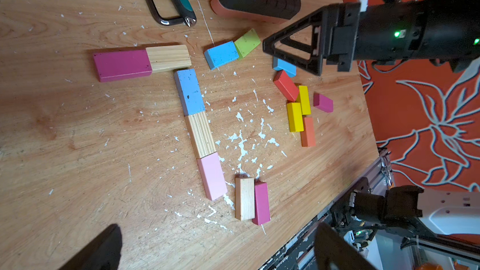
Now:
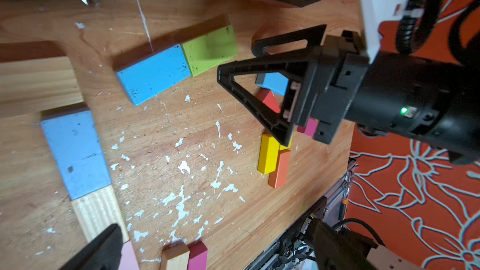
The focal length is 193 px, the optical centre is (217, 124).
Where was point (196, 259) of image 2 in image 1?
[260, 188]
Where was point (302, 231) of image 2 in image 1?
[351, 205]
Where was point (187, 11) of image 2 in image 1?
[228, 29]
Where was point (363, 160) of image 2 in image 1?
[393, 146]
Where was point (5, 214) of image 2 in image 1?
[159, 121]
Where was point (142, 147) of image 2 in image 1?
[215, 98]
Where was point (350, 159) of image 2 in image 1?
[380, 148]
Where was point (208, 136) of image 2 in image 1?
[250, 98]
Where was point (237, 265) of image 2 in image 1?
[295, 220]
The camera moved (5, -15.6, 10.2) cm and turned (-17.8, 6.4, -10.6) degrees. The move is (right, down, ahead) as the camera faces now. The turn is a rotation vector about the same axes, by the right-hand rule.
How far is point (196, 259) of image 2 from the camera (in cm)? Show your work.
Same point in image 1: (260, 188)
Lens distortion: small, but non-square pixels can throw off triangulation
Depth: about 24.3 cm
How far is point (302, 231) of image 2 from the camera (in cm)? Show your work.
Same point in image 1: (351, 205)
Lens distortion: small, but non-square pixels can throw off triangulation
Depth: about 45.2 cm
